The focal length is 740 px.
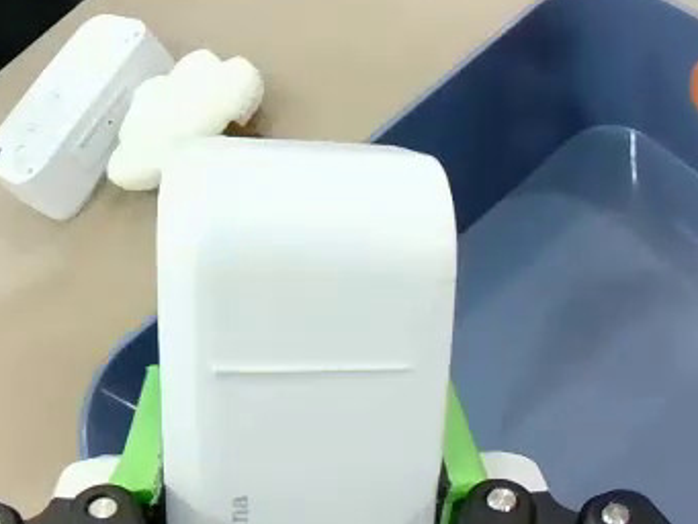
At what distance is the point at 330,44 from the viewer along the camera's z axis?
0.444 m

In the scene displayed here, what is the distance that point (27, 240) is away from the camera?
1.490ft

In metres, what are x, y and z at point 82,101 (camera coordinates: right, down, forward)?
(-0.163, -0.098, 0.427)

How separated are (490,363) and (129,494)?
0.734 feet

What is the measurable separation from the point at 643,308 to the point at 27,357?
0.333 m

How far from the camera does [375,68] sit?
420 mm

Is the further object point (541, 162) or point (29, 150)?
point (29, 150)

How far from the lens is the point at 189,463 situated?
0.106 metres

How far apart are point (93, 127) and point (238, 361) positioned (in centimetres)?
36.8

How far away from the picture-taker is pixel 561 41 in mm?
291

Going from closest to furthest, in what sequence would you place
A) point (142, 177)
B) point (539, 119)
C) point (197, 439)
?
point (197, 439) < point (539, 119) < point (142, 177)

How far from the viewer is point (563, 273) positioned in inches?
12.31

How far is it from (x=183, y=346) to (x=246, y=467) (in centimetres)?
2.1

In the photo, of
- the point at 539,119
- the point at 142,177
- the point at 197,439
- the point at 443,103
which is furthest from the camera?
the point at 142,177

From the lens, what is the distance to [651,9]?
0.868 ft

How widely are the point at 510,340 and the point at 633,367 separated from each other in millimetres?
53

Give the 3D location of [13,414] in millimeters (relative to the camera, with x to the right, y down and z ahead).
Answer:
(-191, 90, 389)

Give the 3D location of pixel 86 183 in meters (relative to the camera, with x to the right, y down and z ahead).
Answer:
(-0.164, -0.049, 0.443)

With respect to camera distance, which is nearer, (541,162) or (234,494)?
(234,494)

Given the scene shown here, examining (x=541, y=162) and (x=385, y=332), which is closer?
(x=385, y=332)

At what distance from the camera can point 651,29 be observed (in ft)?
0.888

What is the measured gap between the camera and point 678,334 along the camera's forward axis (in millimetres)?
283

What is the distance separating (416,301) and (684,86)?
0.746ft
